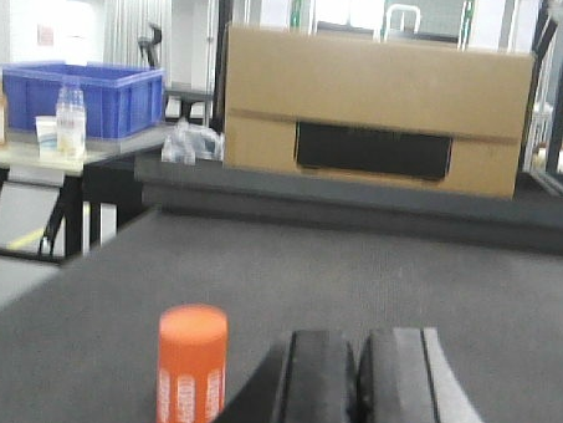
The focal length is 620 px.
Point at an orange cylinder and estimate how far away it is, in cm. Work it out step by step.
Location: (193, 330)
Edges: (158, 375), (224, 378)
Apparent size = √((224 - 158)² + (378 - 375)²) = 66 px
Physical size ≈ 4.2 cm
Distance = focal length × physical size / apparent size = 620 × 4.2 / 66 = 39.5 cm
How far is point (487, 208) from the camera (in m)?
0.91
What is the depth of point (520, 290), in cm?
76.1
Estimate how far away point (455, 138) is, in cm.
92.6
